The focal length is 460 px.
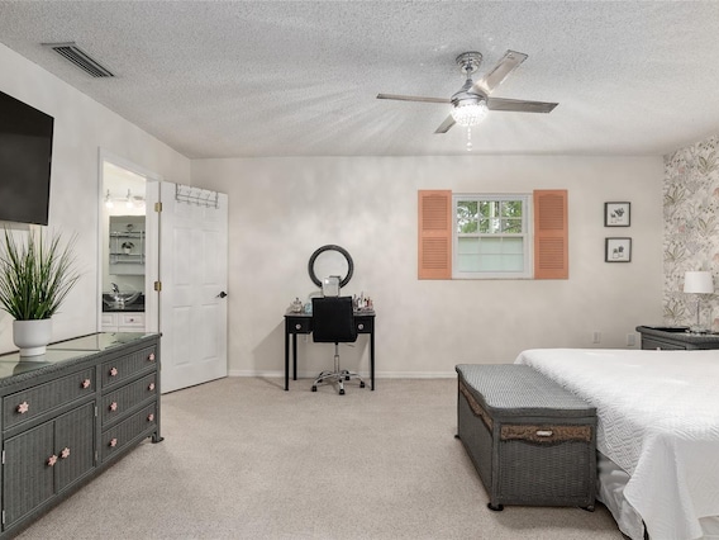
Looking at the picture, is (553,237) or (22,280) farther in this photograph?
(553,237)

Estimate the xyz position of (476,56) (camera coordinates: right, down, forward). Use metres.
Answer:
(0.70, -1.28, 2.76)

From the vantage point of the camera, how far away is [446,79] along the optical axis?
3137 mm

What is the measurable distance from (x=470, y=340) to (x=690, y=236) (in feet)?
8.13

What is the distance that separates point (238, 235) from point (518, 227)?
3223mm

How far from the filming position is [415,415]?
3.88 metres

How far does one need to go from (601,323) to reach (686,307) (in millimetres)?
814

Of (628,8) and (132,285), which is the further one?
(132,285)

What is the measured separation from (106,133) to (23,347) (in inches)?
78.8

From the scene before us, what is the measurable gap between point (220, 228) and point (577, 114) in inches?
147

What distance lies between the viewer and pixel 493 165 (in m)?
5.23

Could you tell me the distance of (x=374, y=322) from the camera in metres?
4.81

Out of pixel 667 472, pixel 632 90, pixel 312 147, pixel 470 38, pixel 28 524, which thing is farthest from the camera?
pixel 312 147

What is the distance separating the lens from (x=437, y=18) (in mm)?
2401

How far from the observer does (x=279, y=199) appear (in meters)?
5.30

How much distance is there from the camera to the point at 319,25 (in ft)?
8.14

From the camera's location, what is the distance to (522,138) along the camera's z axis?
4554 mm

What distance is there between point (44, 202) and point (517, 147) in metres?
4.25

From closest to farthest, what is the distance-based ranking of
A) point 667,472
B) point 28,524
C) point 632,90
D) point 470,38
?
point 667,472
point 28,524
point 470,38
point 632,90

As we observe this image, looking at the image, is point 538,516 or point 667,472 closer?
point 667,472

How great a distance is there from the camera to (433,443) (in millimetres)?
3252

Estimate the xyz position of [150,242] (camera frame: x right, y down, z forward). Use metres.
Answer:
(-2.04, -0.27, 4.49)

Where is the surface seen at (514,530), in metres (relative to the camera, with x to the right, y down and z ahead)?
(0.73, 1.22, 2.16)
